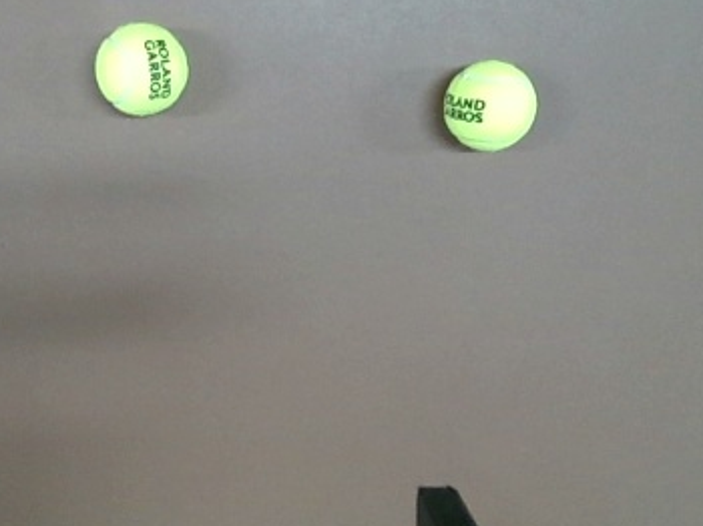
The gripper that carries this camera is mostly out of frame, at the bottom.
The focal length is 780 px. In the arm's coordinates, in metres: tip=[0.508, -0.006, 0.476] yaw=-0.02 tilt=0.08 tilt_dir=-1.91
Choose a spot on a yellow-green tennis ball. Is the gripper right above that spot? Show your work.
Yellow-green tennis ball: pixel (143, 71)
Where the gripper would land: (235, 180)
Offset right in the image ≈ -0.065 m
Offset up in the image ≈ 0.089 m
Image right, in the arm's axes = (cos(yaw), sin(yaw)) = (cos(-0.02), sin(-0.02)) = (1.000, -0.020)
Image up, in the arm's axes = (-sin(yaw), cos(yaw)) = (0.020, 1.000)
Move = offset right × image right + offset up × image up = -0.065 × (1.000, -0.020) + 0.089 × (0.020, 1.000) = (-0.063, 0.090) m
Goal = tip + move = (0.508, -0.006) + (-0.063, 0.090) = (0.445, 0.084) m
Length of the move = √((-0.063)² + 0.090²) = 0.110 m
Lined up (within 0.02 m)? 0.110 ≥ 0.02, so no
